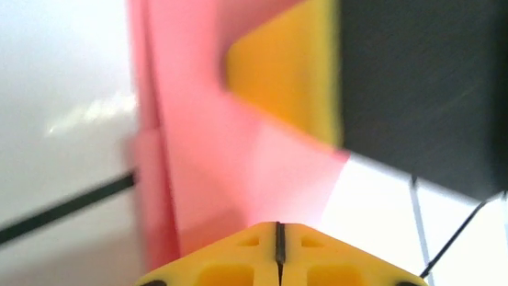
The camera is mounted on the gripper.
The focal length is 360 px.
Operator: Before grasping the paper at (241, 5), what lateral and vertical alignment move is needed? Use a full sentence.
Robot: In the wrist camera view, aligning the jaws with the paper at (241, 5) takes a move of 1.2 centimetres to the left and 5.1 centimetres up.
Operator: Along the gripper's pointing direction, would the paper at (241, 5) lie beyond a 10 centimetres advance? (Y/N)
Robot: N
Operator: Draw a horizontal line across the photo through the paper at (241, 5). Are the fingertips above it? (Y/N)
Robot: N.
